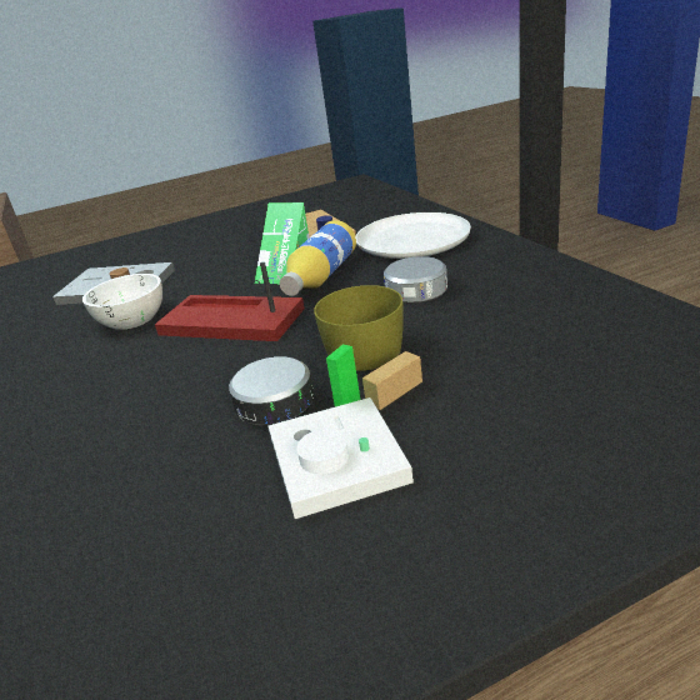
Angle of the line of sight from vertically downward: 60°
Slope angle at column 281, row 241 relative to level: 49°
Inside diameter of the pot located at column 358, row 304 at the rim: 4 inches
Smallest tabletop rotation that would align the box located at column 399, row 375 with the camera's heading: 52°
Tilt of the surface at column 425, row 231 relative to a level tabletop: 0°
